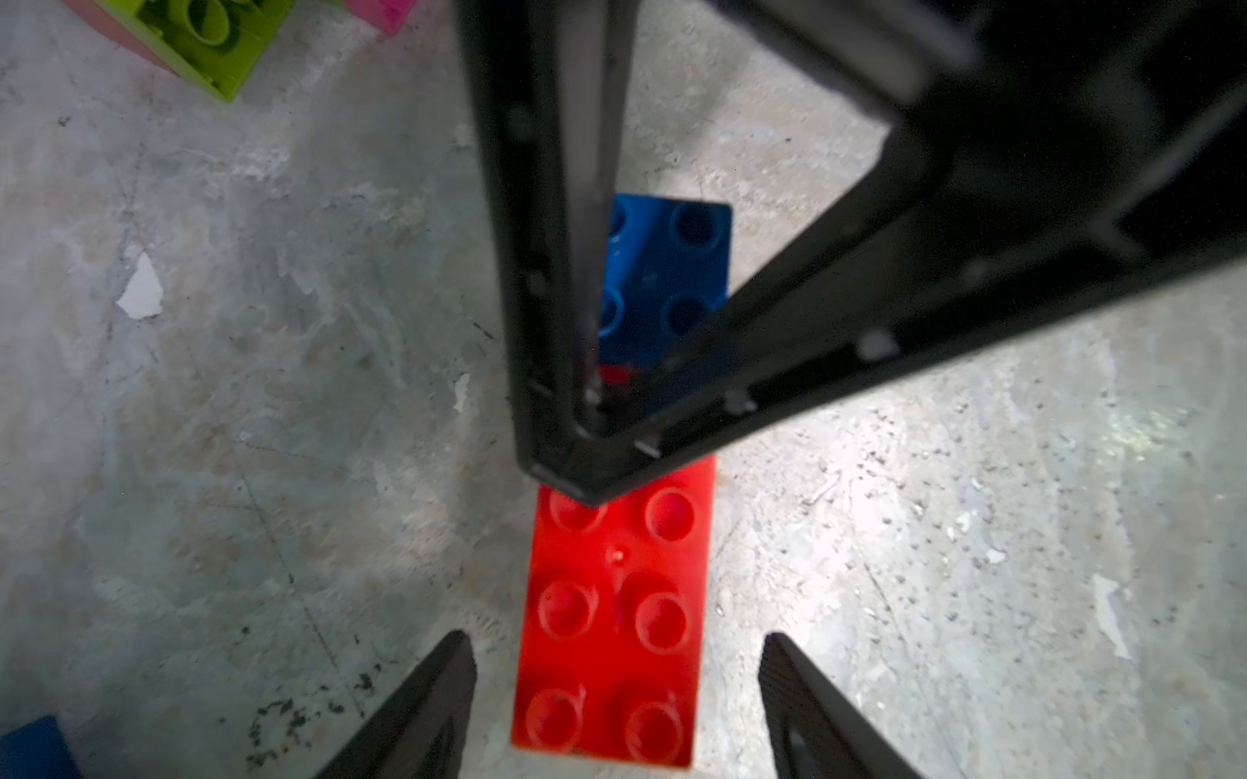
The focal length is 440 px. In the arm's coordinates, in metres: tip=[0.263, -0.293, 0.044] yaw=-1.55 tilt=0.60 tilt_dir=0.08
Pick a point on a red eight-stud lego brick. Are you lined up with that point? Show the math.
Red eight-stud lego brick: pixel (611, 674)
Spot straight below the gripper: (616, 644)
Error right in the image ≈ 0.000 m
Error up in the image ≈ 0.002 m
Image right, in the arm's axes = (cos(yaw), sin(yaw)) = (cos(-1.55), sin(-1.55)) = (0.021, -1.000)
Image up, in the arm's axes = (-sin(yaw), cos(yaw)) = (1.000, 0.021)
Move = error right * image right + error up * image up = 0.000 * (0.021, -1.000) + 0.002 * (1.000, 0.021) = (0.002, 0.000) m
New position = tip + move = (0.263, -0.293) + (0.002, 0.000) = (0.265, -0.293) m
Length of the move = sqrt(0.002^2 + 0.000^2) = 0.002 m
Lined up (within 0.02 m)? 0.002 < 0.02, so yes
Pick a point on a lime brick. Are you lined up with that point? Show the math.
Lime brick: pixel (202, 41)
Spot straight below the gripper: (616, 644)
Error right in the image ≈ -0.133 m
Error up in the image ≈ 0.164 m
Image right, in the arm's axes = (cos(yaw), sin(yaw)) = (cos(-1.55), sin(-1.55)) = (0.021, -1.000)
Image up, in the arm's axes = (-sin(yaw), cos(yaw)) = (1.000, 0.021)
Move = error right * image right + error up * image up = -0.133 * (0.021, -1.000) + 0.164 * (1.000, 0.021) = (0.161, 0.136) m
New position = tip + move = (0.263, -0.293) + (0.161, 0.136) = (0.424, -0.157) m
Length of the move = sqrt(0.161^2 + 0.136^2) = 0.211 m
Lined up (within 0.02 m)? 0.211 >= 0.02, so no
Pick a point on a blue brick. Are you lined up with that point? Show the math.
Blue brick: pixel (667, 270)
Spot straight below the gripper: (616, 644)
Error right in the image ≈ 0.011 m
Error up in the image ≈ 0.070 m
Image right, in the arm's axes = (cos(yaw), sin(yaw)) = (cos(-1.55), sin(-1.55)) = (0.021, -1.000)
Image up, in the arm's axes = (-sin(yaw), cos(yaw)) = (1.000, 0.021)
Move = error right * image right + error up * image up = 0.011 * (0.021, -1.000) + 0.070 * (1.000, 0.021) = (0.070, -0.010) m
New position = tip + move = (0.263, -0.293) + (0.070, -0.010) = (0.333, -0.303) m
Length of the move = sqrt(0.070^2 + (-0.010)^2) = 0.071 m
Lined up (within 0.02 m)? 0.071 >= 0.02, so no
